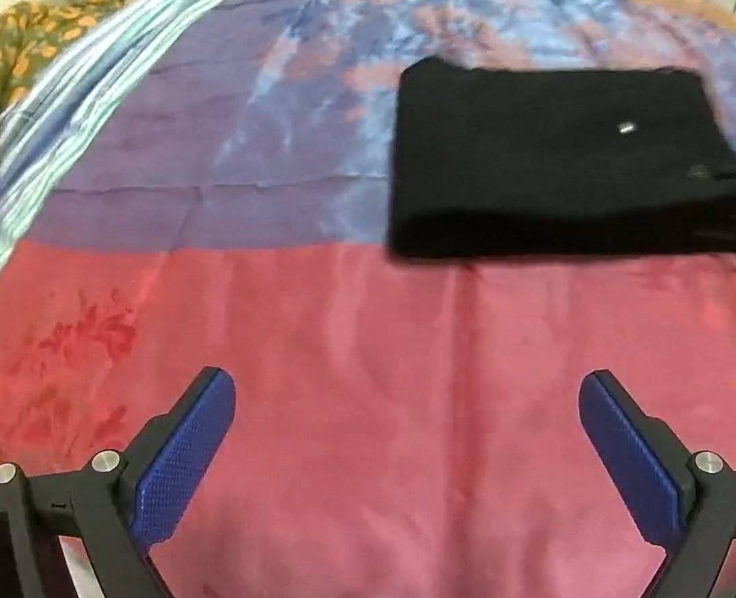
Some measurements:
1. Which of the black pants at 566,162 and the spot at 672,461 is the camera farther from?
The black pants at 566,162
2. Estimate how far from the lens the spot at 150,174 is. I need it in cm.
35.5 centimeters
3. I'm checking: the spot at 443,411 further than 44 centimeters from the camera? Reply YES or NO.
NO
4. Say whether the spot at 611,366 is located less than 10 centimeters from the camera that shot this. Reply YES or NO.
NO
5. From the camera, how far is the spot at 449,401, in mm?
207 millimeters
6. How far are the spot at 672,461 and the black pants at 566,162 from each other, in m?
0.238 meters
